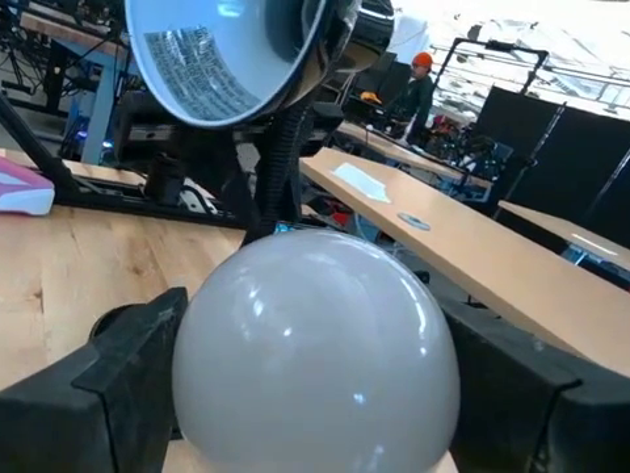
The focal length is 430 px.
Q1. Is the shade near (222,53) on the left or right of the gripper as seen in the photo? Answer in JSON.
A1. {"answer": "left"}

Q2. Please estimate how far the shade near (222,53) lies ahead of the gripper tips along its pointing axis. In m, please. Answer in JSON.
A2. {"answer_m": 0.174}

